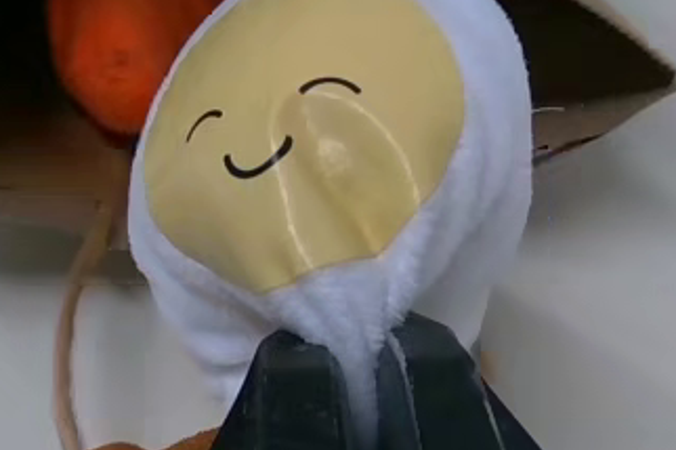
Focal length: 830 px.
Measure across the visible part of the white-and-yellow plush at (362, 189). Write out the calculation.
Real size ≈ 6.0 cm
Edges: (154, 99), (511, 253)
Size in pixels = √((511 - 154)² + (253 - 99)²) = 389 px
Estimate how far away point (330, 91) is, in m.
0.101
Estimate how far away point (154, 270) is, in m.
0.122
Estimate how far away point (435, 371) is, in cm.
7.6
